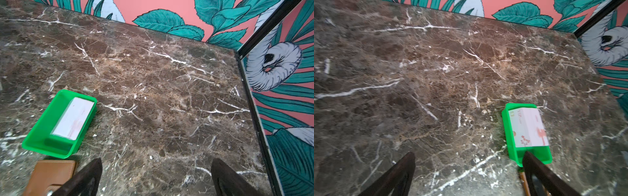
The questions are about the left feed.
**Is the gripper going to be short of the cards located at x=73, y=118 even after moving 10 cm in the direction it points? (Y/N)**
Y

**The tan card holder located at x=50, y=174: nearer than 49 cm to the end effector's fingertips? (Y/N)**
Y

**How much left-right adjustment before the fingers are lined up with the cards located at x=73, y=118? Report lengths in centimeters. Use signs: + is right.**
-18.0

